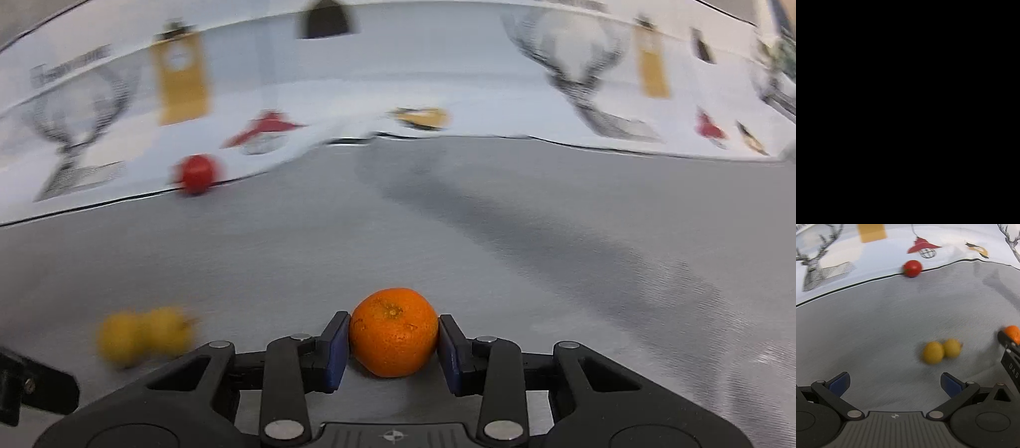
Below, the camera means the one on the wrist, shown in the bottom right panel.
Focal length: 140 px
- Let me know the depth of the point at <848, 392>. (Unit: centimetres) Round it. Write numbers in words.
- Fifteen centimetres
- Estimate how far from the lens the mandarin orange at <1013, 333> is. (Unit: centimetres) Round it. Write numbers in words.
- Sixteen centimetres
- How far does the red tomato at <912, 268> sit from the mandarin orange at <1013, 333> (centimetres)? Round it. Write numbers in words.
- Nineteen centimetres
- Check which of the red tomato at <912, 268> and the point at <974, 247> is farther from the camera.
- The point at <974, 247>
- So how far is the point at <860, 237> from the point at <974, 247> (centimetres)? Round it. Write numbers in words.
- Twenty-seven centimetres
